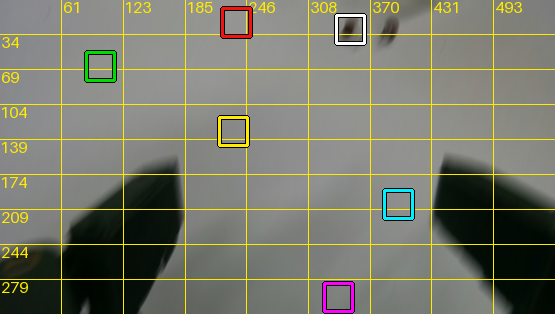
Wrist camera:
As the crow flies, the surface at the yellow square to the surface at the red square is 106 mm.
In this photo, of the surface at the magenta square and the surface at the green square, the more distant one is the surface at the green square.
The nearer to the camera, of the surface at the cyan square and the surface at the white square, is the surface at the cyan square.
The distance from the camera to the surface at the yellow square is 156 mm.
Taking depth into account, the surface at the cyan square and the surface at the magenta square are 55 mm apart.
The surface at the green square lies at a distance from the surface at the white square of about 173 mm.
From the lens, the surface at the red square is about 215 mm away.
